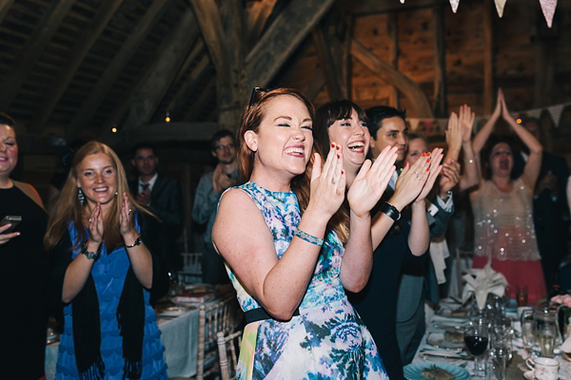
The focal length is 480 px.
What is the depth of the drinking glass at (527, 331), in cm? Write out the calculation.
Endpoints: (527, 308), (527, 349)
Actual size ≈ 16.2 cm
Size in the image = 349 − 308 = 41 px
Distance = focal length × actual size / size in the image = 480 × 16.2 / 41 = 189.7 cm
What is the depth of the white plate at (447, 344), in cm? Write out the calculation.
Endpoints: (426, 339), (464, 343)
Actual size ≈ 16.0 cm
Size in the image = √((464 − 426)² + (343 − 339)²) = 38 px
Distance = focal length × actual size / size in the image = 480 × 16.0 / 38 = 202.1 cm
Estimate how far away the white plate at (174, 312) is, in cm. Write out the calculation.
Endpoints: (160, 312), (185, 311)
Actual size ≈ 14.8 cm
Size in the image = √((185 − 160)² + (312 − 311)²) = 25 px
Distance = focal length × actual size / size in the image = 480 × 14.8 / 25 = 284.2 cm
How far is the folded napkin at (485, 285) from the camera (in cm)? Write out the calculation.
Endpoints: (461, 300), (503, 275)
Actual size ≈ 22.6 cm
Size in the image = √((503 − 461)² + (300 − 275)²) = 49 px
Distance = focal length × actual size / size in the image = 480 × 22.6 / 49 = 221.4 cm
